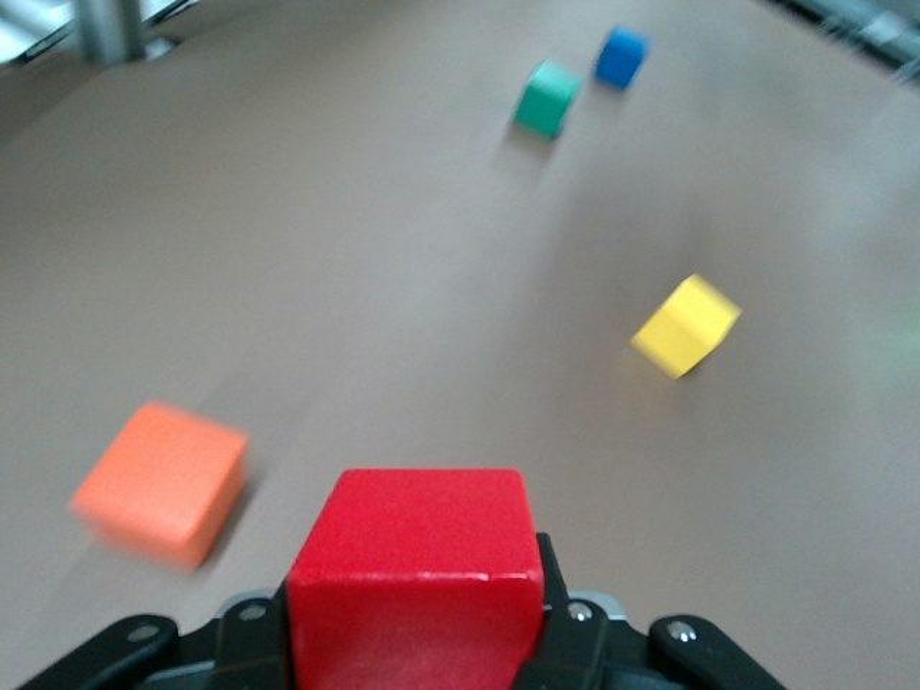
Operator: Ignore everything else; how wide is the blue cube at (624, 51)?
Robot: 51 mm
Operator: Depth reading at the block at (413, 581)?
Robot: 106 mm
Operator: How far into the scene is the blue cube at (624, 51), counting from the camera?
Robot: 690 mm
